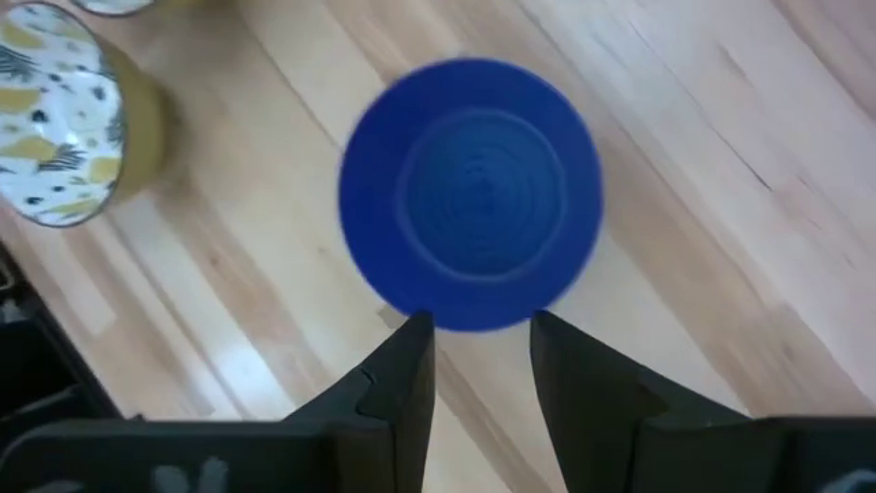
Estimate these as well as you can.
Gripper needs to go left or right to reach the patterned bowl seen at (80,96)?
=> Left for the patterned bowl seen at (80,96).
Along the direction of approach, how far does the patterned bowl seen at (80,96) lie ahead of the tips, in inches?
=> Still 7.9 in.
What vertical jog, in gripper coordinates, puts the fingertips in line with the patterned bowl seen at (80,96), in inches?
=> It's 1.9 in up.
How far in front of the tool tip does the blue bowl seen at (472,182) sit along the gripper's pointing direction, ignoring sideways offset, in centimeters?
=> 13.8 cm or so.
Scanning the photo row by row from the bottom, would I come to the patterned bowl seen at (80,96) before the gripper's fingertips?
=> No.
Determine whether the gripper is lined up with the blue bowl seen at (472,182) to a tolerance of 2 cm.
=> yes
